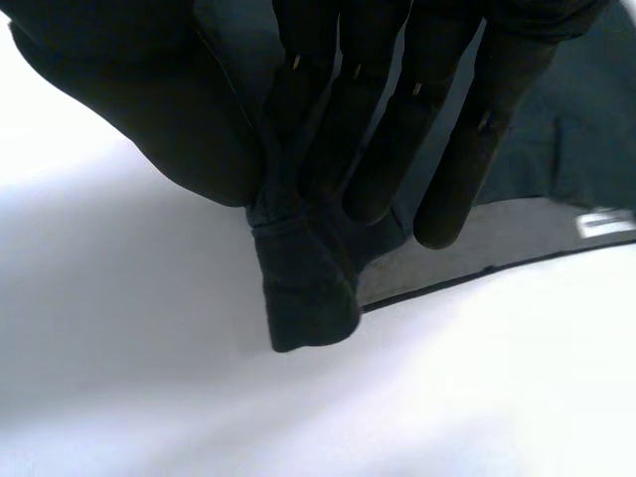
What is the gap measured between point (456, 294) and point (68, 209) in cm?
19.6

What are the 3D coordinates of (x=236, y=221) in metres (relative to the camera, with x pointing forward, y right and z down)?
(0.178, -0.036, -0.006)

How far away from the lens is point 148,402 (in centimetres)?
15.9

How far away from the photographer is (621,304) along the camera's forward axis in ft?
0.947

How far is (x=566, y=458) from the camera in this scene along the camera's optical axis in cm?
23.2

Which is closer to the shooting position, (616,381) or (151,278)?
(151,278)

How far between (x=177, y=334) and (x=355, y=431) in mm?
94

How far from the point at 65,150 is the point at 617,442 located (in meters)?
0.360

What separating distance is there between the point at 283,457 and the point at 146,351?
0.076 meters

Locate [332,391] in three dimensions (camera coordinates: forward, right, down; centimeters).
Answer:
(18.3, 0.8, 7.3)

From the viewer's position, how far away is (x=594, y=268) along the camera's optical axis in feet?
0.912

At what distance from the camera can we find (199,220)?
17.4 cm

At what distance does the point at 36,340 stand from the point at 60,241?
0.129 feet

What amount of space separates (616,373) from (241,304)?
269 mm

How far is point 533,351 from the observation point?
23.8 centimetres

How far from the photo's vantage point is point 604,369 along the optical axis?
0.871 feet

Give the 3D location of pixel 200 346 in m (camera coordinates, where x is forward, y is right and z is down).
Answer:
(0.168, -0.049, 0.048)

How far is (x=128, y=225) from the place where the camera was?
0.547ft

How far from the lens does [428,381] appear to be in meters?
0.202

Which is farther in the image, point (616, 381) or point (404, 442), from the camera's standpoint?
point (616, 381)

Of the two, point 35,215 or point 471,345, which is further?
point 471,345
